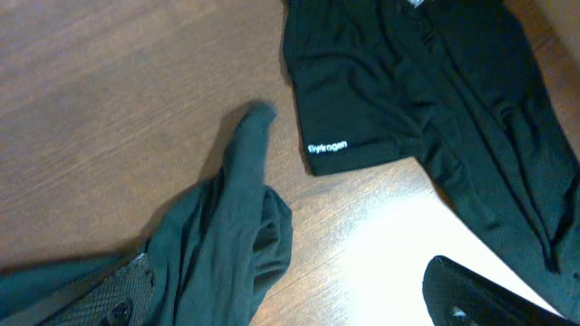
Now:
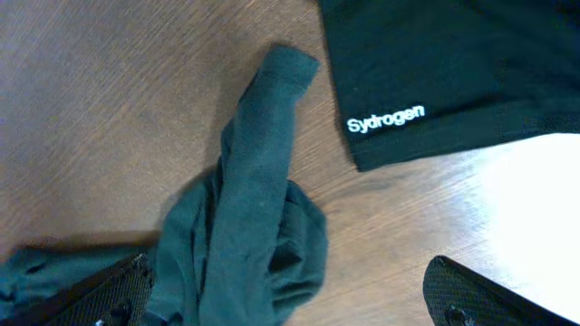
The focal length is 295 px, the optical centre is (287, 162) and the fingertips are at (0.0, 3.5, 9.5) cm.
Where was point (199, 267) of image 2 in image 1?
[189, 256]
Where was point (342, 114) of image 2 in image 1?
[304, 142]
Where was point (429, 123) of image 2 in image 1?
[350, 150]
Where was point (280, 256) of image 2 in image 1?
[261, 239]
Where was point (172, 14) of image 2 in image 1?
[202, 77]
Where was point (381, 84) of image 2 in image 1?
[324, 128]
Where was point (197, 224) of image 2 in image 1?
[193, 219]
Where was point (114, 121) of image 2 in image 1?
[131, 138]
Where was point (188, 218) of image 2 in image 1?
[183, 217]
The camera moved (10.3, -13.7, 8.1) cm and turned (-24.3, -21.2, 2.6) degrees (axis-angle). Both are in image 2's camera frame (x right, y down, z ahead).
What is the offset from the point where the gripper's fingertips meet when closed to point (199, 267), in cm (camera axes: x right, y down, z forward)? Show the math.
In image 1: (189, 256)
Lens distortion: small
Corrected for the turn = (189, 256) rotated by (24.3, 21.2, -2.6) degrees = (306, 127)
Parallax in y = 127 - 267 = -140 px
Pixels from centre = 127 - 162 = -35 px
Depth = (focal length * move down - pixels from centre * move ahead) / parallax = (295 * (-13.7) - (-35) * 8.1) / (-140) = (-4041.5 - (-283.5)) / (-140) = -3758 / (-140) = 26.8 cm
Right of the camera = (x - centre x) * depth / focal length = (199 - 287) * 26.8 / 295 = -8.0 cm
Down from the camera = (y - centre y) * depth / focal length = (267 - 162) * 26.8 / 295 = 9.5 cm
From the fingertips = (right, down, depth) - fingertips = (-8.0, 9.5, 26.8) - (0.0, 3.5, 9.5) = (-8.0, 6.0, 17.3) cm
Between the fingers? no
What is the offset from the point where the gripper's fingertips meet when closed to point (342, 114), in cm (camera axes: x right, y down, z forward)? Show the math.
In image 1: (304, 142)
Lens distortion: small
Corrected for the turn = (304, 142) rotated by (24.3, 21.2, -2.6) degrees = (430, -12)
Parallax in y = -12 - 114 = -126 px
Pixels from centre = -12 - 162 = -174 px
Depth = (focal length * move down - pixels from centre * move ahead) / parallax = (295 * (-13.7) - (-174) * 8.1) / (-126) = (-4041.5 - (-1409.4)) / (-126) = -2632.1 / (-126) = 20.9 cm
Right of the camera = (x - centre x) * depth / focal length = (342 - 287) * 20.9 / 295 = 3.9 cm
Down from the camera = (y - centre y) * depth / focal length = (114 - 162) * 20.9 / 295 = -3.4 cm
From the fingertips = (right, down, depth) - fingertips = (3.9, -3.4, 20.9) - (0.0, 3.5, 9.5) = (3.9, -6.9, 11.4) cm
Between the fingers? no
